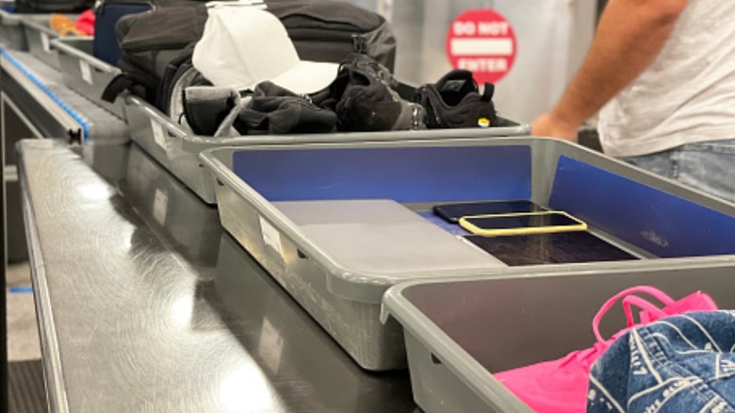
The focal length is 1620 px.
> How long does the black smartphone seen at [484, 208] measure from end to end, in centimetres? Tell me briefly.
About 15 cm, I think.
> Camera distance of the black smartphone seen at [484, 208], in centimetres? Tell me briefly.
About 211 cm.
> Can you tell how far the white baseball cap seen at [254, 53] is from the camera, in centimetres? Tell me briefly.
Around 233 cm.
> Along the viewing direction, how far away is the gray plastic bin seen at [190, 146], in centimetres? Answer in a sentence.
It's roughly 210 cm from the lens.
